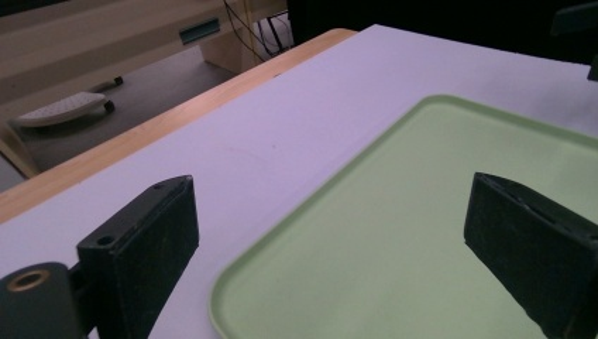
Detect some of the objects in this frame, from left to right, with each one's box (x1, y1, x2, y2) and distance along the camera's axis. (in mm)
wooden desk: [0, 0, 286, 177]; 1064 mm
wooden desk: [0, 30, 355, 223]; 379 mm
light green tray: [210, 96, 598, 339]; 254 mm

